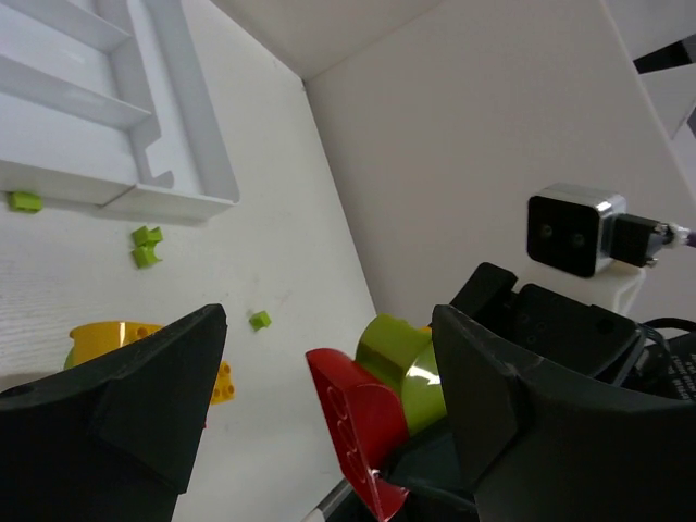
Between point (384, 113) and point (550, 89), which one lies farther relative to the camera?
point (384, 113)

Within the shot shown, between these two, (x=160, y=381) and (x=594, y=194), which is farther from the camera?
(x=594, y=194)

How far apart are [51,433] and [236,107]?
59.5 cm

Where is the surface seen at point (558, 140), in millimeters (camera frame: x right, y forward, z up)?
(360, 728, 218)

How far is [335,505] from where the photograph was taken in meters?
0.472

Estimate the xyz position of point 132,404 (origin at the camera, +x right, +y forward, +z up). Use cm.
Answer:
(-4.4, 8.5, -2.8)

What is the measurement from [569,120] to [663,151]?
151mm

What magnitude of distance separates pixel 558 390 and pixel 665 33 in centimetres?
160.4

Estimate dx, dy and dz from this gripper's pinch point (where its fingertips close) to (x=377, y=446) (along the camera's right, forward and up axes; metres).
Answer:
(0.016, 0.002, -0.048)

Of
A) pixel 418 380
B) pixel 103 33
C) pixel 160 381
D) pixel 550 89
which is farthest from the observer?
pixel 550 89

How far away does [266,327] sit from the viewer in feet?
1.576

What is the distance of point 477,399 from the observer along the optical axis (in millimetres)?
102

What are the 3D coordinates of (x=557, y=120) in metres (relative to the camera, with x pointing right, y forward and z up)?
(0.358, 0.729, 0.254)

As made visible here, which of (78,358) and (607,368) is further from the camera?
(78,358)

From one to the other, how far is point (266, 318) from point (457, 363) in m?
0.363

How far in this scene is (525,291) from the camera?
225 mm

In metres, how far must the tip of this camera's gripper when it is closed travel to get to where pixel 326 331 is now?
0.463

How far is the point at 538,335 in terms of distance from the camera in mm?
205

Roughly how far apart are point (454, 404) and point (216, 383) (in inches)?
9.69

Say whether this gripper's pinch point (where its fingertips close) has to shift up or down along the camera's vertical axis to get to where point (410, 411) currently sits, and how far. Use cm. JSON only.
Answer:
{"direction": "down", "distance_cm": 3.7}

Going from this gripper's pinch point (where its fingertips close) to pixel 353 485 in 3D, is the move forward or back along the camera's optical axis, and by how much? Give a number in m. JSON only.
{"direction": "forward", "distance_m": 0.020}

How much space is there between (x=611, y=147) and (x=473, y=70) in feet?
0.917

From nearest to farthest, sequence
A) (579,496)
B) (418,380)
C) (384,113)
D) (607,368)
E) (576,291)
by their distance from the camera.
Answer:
(579,496)
(418,380)
(607,368)
(576,291)
(384,113)

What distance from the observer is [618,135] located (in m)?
0.693

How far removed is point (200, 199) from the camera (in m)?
0.381

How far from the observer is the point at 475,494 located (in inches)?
4.09

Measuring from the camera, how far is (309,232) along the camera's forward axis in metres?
0.664
